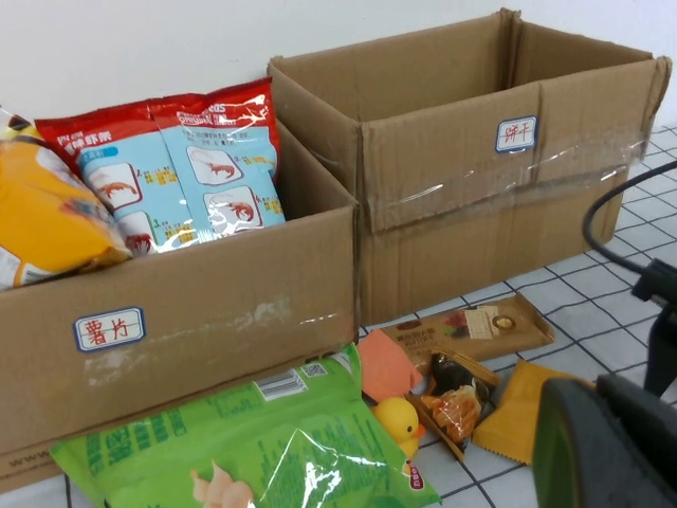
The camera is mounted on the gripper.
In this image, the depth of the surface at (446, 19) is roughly 642 mm.
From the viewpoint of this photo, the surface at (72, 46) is 508 mm away.
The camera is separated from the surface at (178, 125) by 441 mm.
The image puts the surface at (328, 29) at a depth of 592 mm.
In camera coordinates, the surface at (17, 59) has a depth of 497 mm.
